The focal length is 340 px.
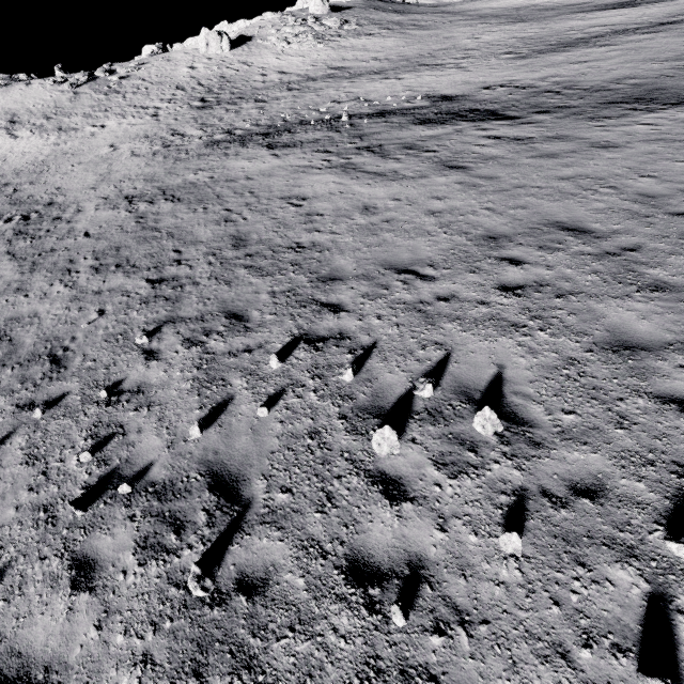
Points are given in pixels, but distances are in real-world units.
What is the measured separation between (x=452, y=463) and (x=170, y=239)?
11.5 meters

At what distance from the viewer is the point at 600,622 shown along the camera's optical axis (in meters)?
3.25

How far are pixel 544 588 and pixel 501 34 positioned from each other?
46615 millimetres

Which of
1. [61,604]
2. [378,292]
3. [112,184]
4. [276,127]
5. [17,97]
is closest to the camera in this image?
[61,604]

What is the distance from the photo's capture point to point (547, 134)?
42.9 feet

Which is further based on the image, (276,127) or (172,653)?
(276,127)

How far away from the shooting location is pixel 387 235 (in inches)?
373

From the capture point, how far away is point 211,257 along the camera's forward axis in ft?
33.9

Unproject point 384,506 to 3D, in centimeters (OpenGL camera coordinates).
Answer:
(54, -209, -435)

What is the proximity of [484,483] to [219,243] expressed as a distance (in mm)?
10037

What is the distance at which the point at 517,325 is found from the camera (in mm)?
6207

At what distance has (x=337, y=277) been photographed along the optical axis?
8.39 metres

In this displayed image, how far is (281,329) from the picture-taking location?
728cm

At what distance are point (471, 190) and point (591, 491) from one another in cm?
928

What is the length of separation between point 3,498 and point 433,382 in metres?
7.05

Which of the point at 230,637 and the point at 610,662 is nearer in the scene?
the point at 610,662

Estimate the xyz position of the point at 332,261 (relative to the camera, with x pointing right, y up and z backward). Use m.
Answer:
(-0.24, 2.12, -8.98)

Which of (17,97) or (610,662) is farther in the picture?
(17,97)

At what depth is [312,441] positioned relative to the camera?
5199 mm

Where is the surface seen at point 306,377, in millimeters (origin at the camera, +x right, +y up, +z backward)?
(-647, -647, -6176)

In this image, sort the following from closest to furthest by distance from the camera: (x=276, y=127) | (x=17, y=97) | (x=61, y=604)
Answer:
(x=61, y=604), (x=276, y=127), (x=17, y=97)

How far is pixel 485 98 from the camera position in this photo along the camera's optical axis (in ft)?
60.8

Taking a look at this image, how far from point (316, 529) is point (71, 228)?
54.2ft
